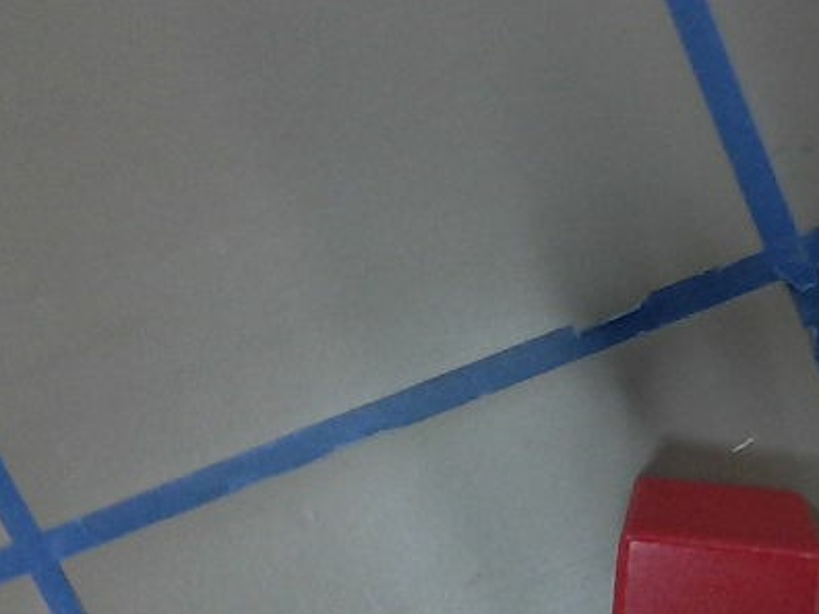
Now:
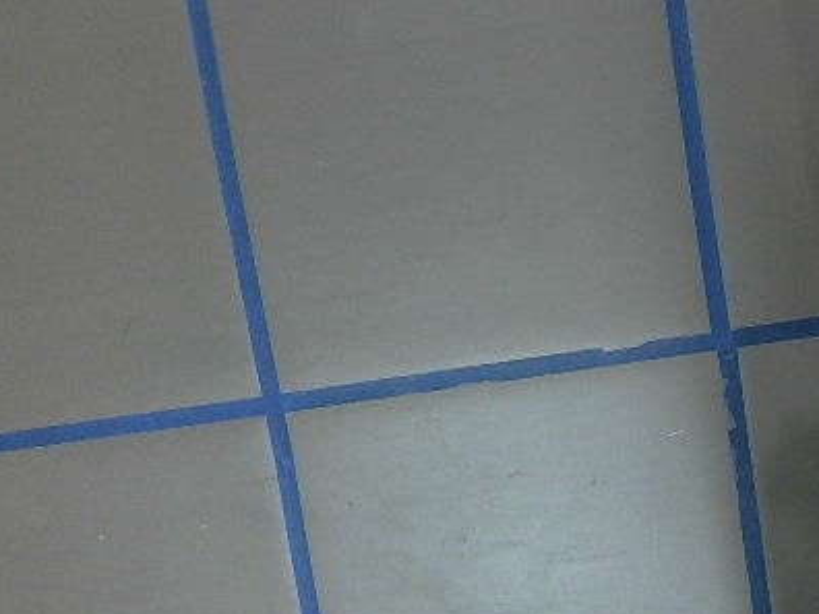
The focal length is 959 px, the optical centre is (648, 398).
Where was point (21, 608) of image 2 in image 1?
out of view
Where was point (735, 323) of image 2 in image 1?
[804, 222]
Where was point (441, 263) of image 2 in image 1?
[244, 236]
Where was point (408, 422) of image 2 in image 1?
[268, 530]
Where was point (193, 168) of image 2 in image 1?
out of view
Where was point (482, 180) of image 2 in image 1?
[274, 61]
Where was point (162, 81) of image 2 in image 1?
out of view
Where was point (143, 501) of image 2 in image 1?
out of view
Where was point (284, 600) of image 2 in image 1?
out of view
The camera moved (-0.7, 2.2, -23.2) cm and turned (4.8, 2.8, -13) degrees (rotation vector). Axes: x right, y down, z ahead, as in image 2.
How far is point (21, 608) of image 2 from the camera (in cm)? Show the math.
Same point in image 1: out of view, so can't triangulate
Estimated depth ≈ 52.0 cm
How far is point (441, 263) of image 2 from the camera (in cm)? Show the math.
Same point in image 1: (244, 236)
Lens distortion: small
With the camera's turn undone = (244, 236) rotated by (-4.8, -2.8, 13) degrees = (233, 222)
Shift in x = 233 - 441 = -208 px
Pixels from centre = 233 - 648 = -415 px
Depth = (focal length × move right - pixels from centre × move ahead) / shift = (959 × (-0.7) - (-415) × (-23.2)) / (-208) = (-671.3 - 9628) / (-208) = -10299.3 / (-208) = 49.5 cm
